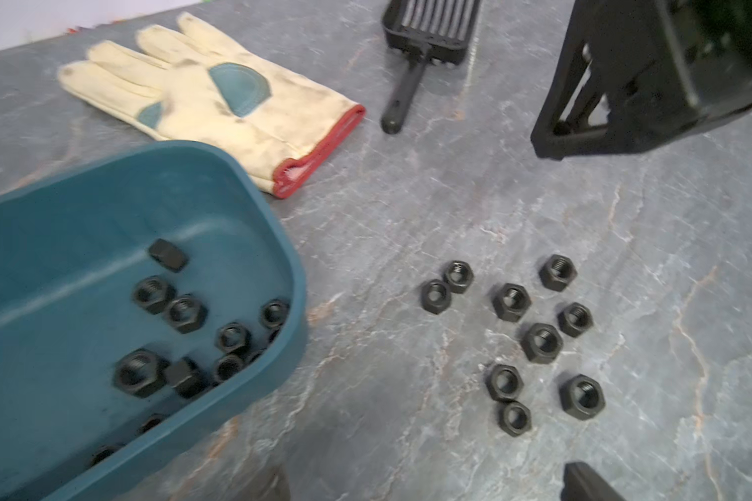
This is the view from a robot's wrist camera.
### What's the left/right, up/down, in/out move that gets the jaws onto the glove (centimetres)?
19.3 centimetres left, then 10.1 centimetres up, then 27.8 centimetres forward

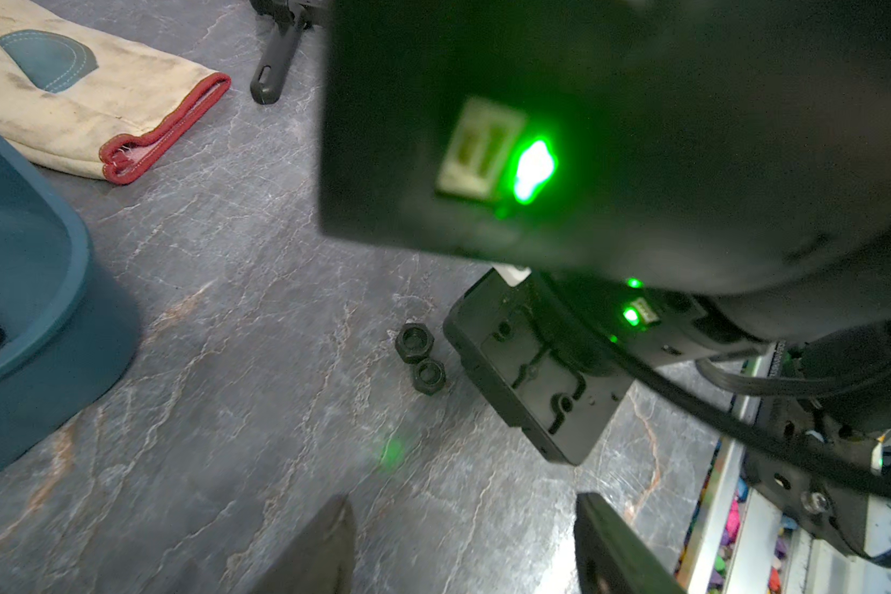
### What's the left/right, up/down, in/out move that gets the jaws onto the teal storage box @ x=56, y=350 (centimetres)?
15.8 centimetres left, then 1.0 centimetres up, then 5.7 centimetres forward

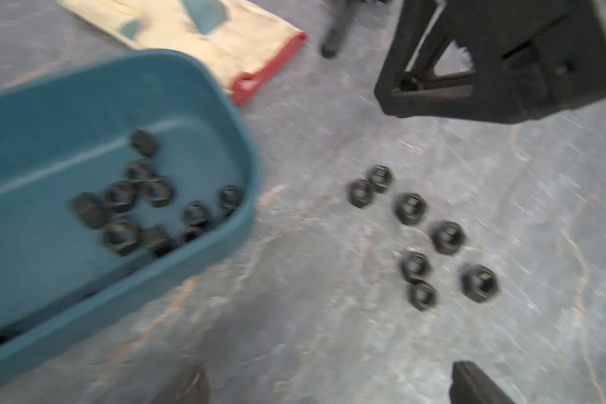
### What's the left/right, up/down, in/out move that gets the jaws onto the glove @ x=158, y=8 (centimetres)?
17.6 centimetres left, then 11.8 centimetres up, then 31.1 centimetres forward

